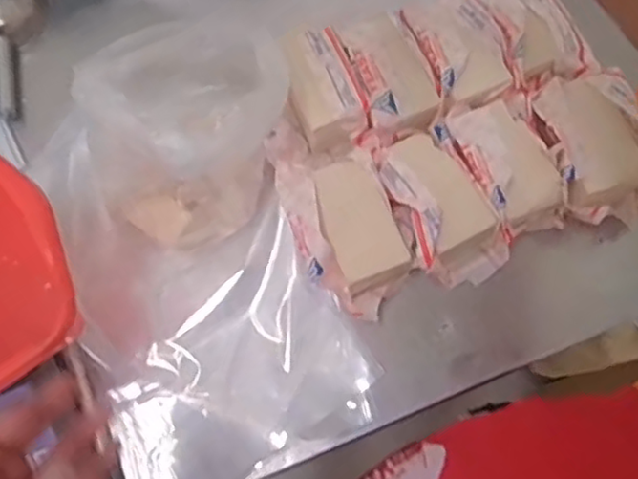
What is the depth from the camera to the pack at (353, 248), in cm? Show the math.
Edges: (306, 163), (376, 320)
Real size across the view ≈ 16.6 cm
Size in pixels = √((376 − 306)² + (320 − 163)²) = 172 px
Focal length ≈ 660 px
Depth = focal length × real size / size in pixels = 660 × 16.6 / 172 = 63.7 cm
